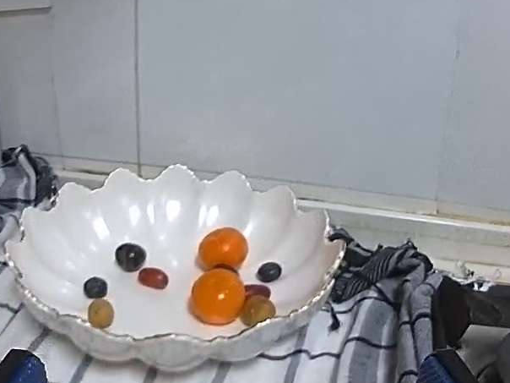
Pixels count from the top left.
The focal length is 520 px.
Would a hand coming straight in from the left edge of the frame pass the orange near (216, 293)'s horizontal position before reaching the dark round fruit near (132, 255)'s?

no

With x increasing to the right across the image, is the x-coordinate of the orange near (216, 293) less than that of the dark round fruit near (132, 255)?

no

